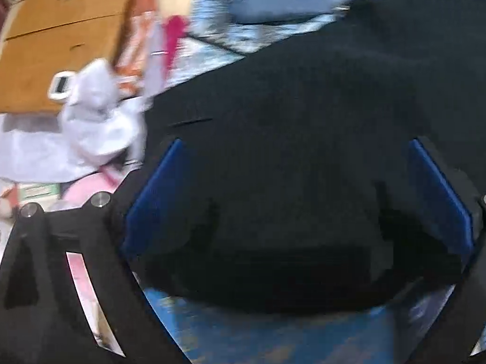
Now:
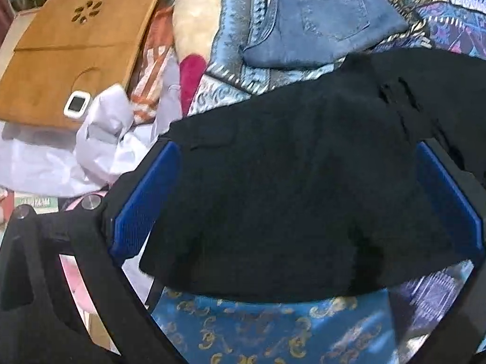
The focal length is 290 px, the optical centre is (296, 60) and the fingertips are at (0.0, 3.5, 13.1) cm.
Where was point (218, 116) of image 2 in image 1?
[206, 85]
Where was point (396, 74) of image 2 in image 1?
[403, 24]
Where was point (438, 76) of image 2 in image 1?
[451, 25]
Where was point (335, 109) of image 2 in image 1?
[334, 69]
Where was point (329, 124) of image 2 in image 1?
[328, 87]
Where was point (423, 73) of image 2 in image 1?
[433, 22]
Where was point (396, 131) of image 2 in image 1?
[402, 89]
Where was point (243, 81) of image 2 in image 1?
[232, 40]
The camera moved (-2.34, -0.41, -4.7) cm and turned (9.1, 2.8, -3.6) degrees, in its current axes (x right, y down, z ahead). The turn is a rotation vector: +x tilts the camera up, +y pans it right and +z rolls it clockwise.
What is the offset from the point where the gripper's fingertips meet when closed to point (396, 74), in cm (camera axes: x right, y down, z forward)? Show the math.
Same point in image 1: (403, 24)
Lens distortion: small
With the camera's turn undone = (403, 24) rotated by (-9.1, -2.8, 3.6) degrees = (387, 77)
Parallax in x = 387 - 396 = -9 px, too small to triangulate
Depth by eye ≈ 29.3 cm
Right of the camera ≈ 10.6 cm
Down from the camera ≈ 1.4 cm
Offset = (right, down, depth) - fingertips = (10.6, 1.4, 29.3) - (0.0, 3.5, 13.1) = (10.6, -2.1, 16.2) cm
Between the fingers? no
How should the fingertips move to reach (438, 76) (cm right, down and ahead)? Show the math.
Same point in image 1: (451, 25)
Lens distortion: too large to triangulate
Depth by eye ≈ 28.0 cm
Right of the camera ≈ 15.0 cm
Down from the camera ≈ 1.7 cm
Offset = (right, down, depth) - fingertips = (15.0, 1.7, 28.0) - (0.0, 3.5, 13.1) = (15.0, -1.8, 14.9) cm
Between the fingers? no
